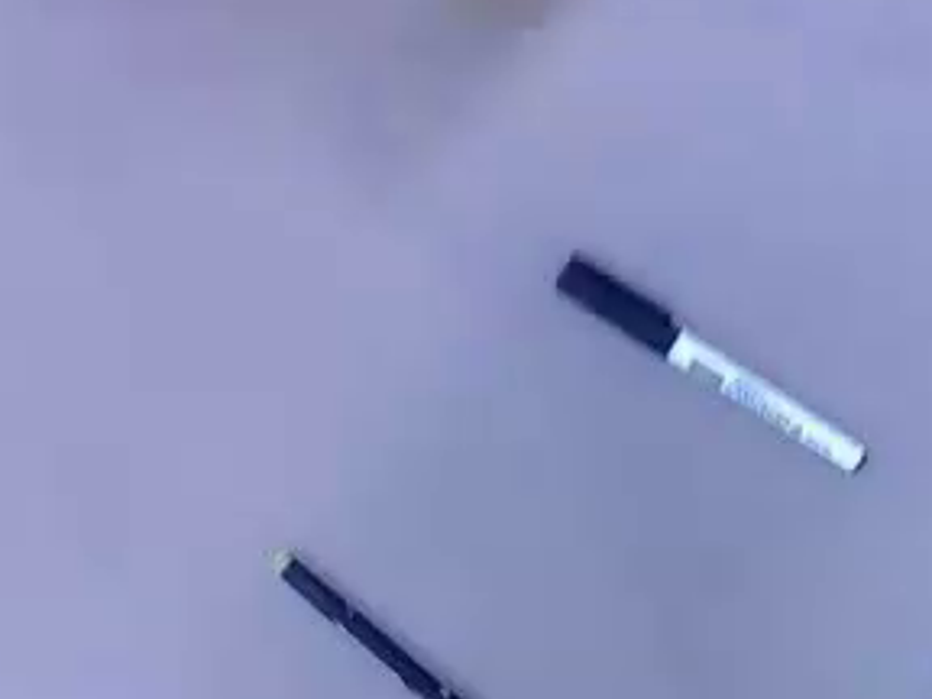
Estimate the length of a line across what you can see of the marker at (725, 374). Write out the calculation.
Physical size ≈ 13.7 cm
Endpoints: (565, 269), (863, 464)
Size in pixels = √((863 − 565)² + (464 − 269)²) = 356 px
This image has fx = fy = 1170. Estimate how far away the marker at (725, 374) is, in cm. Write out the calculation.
Depth = focal length × physical size / size in pixels = 1170 × 13.7 / 356 = 45.0 cm
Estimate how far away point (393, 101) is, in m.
0.438
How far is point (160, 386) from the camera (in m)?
0.463
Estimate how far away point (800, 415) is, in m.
0.441
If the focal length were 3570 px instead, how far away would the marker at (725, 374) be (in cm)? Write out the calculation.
Depth = focal length × physical size / size in pixels = 3570 × 13.7 / 356 = 137.4 cm
